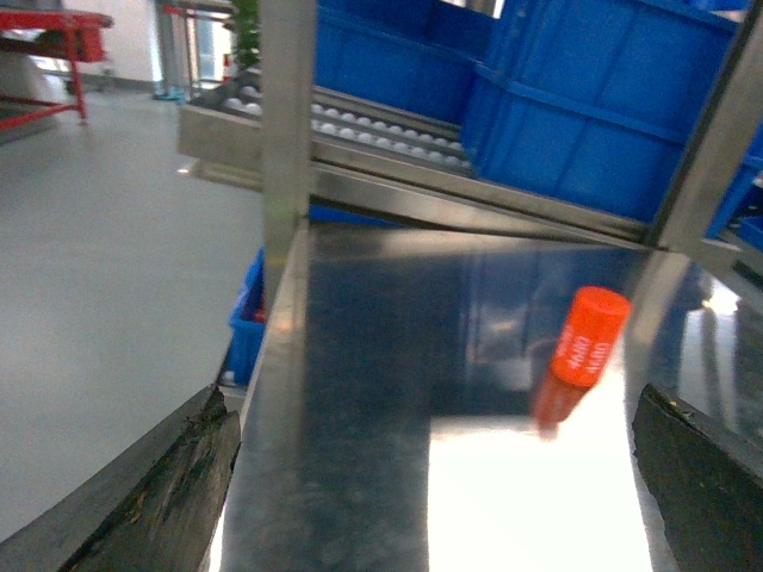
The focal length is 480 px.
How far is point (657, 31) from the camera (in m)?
0.689
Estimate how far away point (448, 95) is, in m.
1.183
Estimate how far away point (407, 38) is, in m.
1.007
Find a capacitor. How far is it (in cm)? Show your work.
Position in the image: (590, 337)
Edges: (572, 385), (607, 288)
Size in pixels = sqrt((607 - 572)^2 + (385 - 288)^2) = 103 px
Real size: about 9.3 cm
Distance = focal length * real size / size in pixels = 480 * 9.3 / 103 = 43.3 cm
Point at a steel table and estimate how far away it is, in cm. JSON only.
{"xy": [359, 359], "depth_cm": 44.4}
